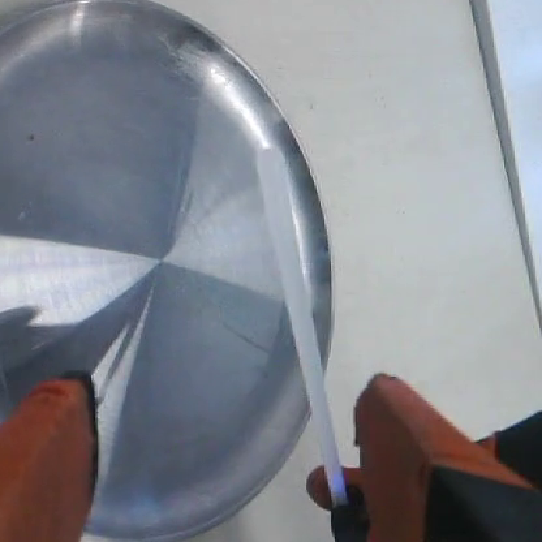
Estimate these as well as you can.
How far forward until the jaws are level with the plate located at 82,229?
17.7 cm
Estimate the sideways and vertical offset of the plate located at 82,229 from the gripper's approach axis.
Left: 6.8 cm; down: 2.4 cm
